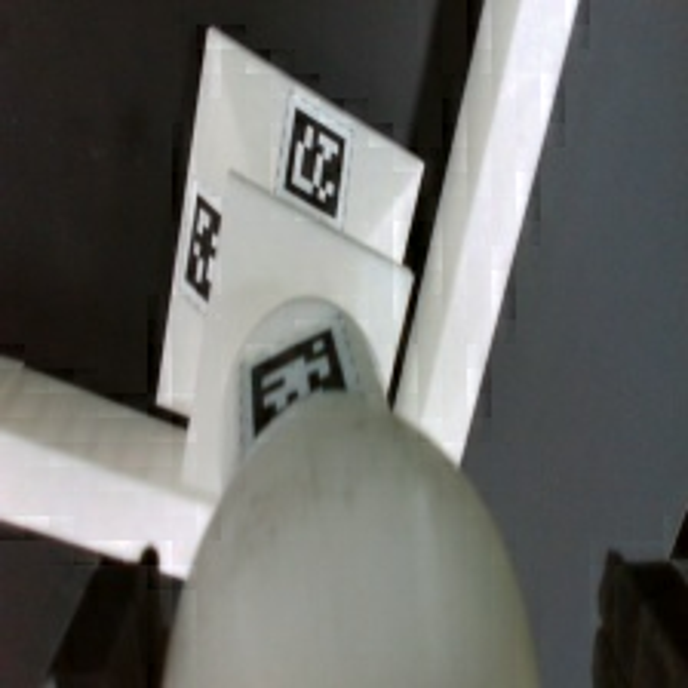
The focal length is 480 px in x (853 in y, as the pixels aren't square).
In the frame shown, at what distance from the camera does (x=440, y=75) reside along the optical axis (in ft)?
0.64

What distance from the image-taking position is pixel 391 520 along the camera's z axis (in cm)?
8.0

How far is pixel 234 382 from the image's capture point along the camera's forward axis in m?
0.14

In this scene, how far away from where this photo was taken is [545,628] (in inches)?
10.36

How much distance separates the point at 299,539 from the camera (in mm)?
80

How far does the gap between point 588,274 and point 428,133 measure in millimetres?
87

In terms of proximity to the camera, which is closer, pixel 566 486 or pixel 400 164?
pixel 400 164

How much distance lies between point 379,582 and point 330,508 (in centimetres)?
1.1

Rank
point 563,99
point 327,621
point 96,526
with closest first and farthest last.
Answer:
point 327,621, point 96,526, point 563,99

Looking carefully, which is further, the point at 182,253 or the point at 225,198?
the point at 182,253

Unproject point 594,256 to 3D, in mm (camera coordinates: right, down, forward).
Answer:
(112, -21, 223)

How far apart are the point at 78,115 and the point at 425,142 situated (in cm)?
13.3

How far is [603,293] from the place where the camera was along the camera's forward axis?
22.8 centimetres

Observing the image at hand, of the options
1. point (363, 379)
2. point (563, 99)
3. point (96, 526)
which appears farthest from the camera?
point (563, 99)

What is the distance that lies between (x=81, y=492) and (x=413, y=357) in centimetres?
12.9

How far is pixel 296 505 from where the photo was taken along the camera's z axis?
0.275ft

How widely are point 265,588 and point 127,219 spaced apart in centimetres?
14.1

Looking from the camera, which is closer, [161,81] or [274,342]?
[274,342]

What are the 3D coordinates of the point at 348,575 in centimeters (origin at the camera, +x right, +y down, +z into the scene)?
(0.0, 2.1, 7.7)

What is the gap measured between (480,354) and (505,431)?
5.6cm

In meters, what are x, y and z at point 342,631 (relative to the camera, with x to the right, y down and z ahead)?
(-0.001, 0.025, 0.074)

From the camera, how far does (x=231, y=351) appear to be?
0.478 ft

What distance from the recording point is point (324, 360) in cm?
12.7
